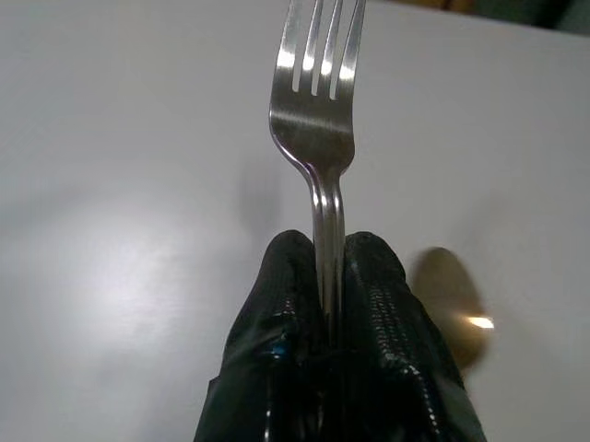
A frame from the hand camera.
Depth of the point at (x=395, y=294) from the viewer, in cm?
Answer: 6.9cm
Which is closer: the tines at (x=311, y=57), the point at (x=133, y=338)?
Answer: the tines at (x=311, y=57)
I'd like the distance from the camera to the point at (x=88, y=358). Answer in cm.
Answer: 15.4cm
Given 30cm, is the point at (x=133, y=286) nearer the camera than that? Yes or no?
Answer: yes
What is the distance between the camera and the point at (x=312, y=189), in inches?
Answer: 4.0in
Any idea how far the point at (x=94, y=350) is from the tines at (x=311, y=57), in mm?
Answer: 144mm
